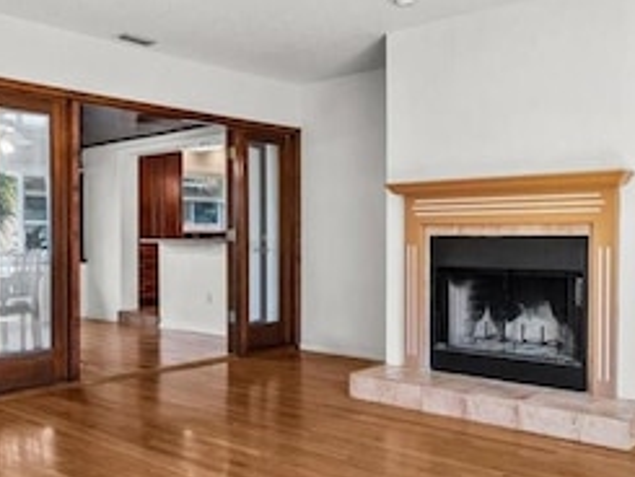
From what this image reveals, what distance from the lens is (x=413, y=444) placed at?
3.61m

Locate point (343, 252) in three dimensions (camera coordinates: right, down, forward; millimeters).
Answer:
(265, 141, 6475)

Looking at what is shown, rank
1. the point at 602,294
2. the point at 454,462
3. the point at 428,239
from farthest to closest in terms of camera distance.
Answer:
the point at 428,239 → the point at 602,294 → the point at 454,462

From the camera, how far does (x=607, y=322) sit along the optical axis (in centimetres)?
389

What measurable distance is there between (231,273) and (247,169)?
98 centimetres

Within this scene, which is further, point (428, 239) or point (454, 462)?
point (428, 239)

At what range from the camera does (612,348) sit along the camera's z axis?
388 cm

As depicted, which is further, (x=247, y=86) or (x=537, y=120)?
(x=247, y=86)

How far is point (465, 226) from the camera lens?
4.52 m

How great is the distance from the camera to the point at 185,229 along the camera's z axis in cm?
878

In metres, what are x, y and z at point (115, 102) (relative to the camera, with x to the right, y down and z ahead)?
(-1.52, -1.03, 5.43)

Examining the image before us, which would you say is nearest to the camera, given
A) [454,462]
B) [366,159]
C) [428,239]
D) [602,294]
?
[454,462]

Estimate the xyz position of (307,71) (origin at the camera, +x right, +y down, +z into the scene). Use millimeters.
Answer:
(-69, -1489, 6257)

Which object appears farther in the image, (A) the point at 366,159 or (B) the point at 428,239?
(A) the point at 366,159

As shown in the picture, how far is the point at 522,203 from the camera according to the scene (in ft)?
13.9

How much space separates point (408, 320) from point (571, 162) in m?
1.55

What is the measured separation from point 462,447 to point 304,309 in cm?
339

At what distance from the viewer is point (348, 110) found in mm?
6450

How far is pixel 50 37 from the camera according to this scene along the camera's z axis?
5.04 meters

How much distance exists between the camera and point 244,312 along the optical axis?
647cm

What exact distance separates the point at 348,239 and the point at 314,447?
10.00ft

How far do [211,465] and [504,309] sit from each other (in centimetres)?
223

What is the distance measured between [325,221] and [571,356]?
303 centimetres
